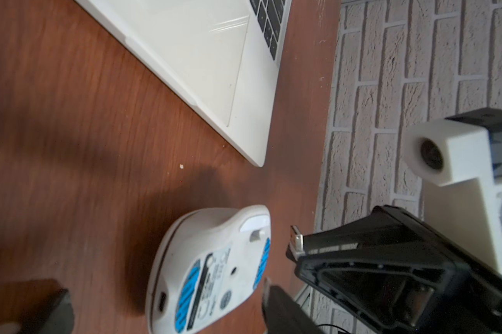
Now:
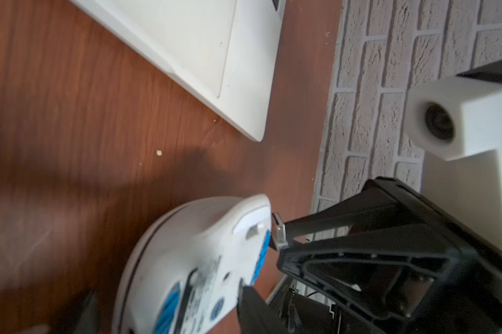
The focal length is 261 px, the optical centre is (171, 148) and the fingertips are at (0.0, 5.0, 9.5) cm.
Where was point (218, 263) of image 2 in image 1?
[227, 256]
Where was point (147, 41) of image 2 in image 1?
[179, 82]
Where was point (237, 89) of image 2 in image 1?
[243, 117]
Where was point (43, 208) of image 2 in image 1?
[106, 195]
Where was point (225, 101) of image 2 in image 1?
[232, 129]
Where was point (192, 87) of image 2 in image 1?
[207, 116]
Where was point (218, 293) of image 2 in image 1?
[227, 284]
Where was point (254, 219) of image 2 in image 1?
[256, 224]
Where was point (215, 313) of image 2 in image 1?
[224, 303]
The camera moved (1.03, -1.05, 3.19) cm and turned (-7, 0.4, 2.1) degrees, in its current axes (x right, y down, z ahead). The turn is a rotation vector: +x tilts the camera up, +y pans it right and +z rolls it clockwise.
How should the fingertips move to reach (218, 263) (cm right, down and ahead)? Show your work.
Match in image 1: (227, 256)
Lens distortion: small
Without the rotation = (227, 256) rotated by (7, -0.4, -2.1) degrees = (226, 218)
Disparity in y = 218 - 263 = -45 px
Pixels from centre = 218 - 148 = 70 px
Depth = (focal length * move down - pixels from centre * move ahead) / disparity = (261 * (-1.05) - 70 * 3.19) / (-45) = (-274.05 - 223.3) / (-45) = -497.35 / (-45) = 11.1 cm
Right of the camera ≈ 2.0 cm
Down from the camera ≈ 4.6 cm
From the fingertips = (right, down, depth) - fingertips = (2.0, 4.6, 11.1) - (0.0, 5.0, 9.5) = (2.0, -0.4, 1.6) cm
Between the fingers? no
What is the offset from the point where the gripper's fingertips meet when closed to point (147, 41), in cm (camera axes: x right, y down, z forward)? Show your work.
Match in image 1: (179, 82)
Lens distortion: small
Without the rotation = (179, 82) rotated by (7, -0.4, -2.1) degrees = (174, 47)
Disparity in x = 174 - 147 = 27 px
Pixels from centre = 174 - 171 = 3 px
Depth = (focal length * move right - pixels from centre * move ahead) / disparity = (261 * 1.03 - 3 * 3.19) / 27 = (268.83 - 9.57) / 27 = 259.26 / 27 = 9.6 cm
Right of the camera ≈ -0.9 cm
Down from the camera ≈ -3.7 cm
From the fingertips = (right, down, depth) - fingertips = (-0.9, -3.7, 9.6) - (0.0, 5.0, 9.5) = (-0.9, -8.7, 0.1) cm
Between the fingers? no
